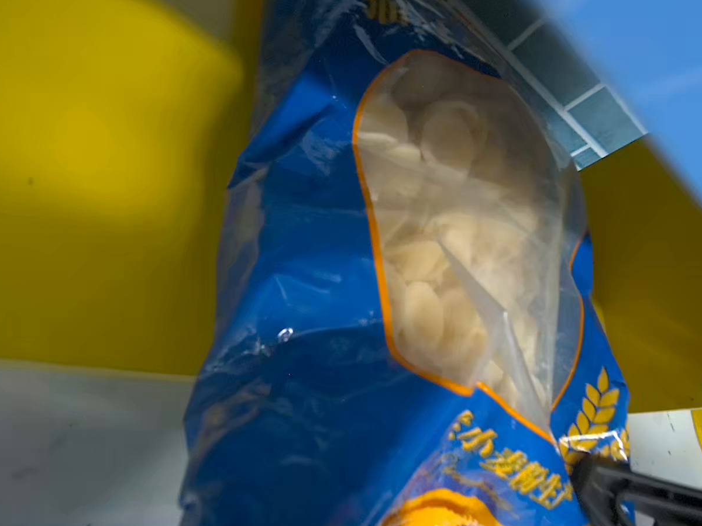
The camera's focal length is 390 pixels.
the blue pasta bag @ (310, 307) distance from viewpoint: 87 mm
distance camera to point (409, 209): 114 mm
camera range to point (258, 154): 116 mm
point (65, 232) distance from viewpoint: 115 mm
nearer of point (203, 114) and point (76, 454): point (76, 454)
depth reading for point (328, 180): 109 mm
